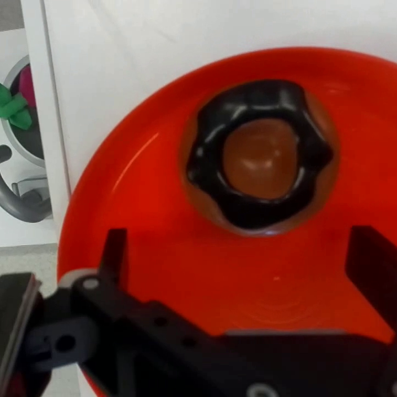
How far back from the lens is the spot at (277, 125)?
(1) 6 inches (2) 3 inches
1

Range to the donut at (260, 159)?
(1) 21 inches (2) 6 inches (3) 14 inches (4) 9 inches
2

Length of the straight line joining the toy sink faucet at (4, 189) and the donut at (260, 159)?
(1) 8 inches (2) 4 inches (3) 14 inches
3

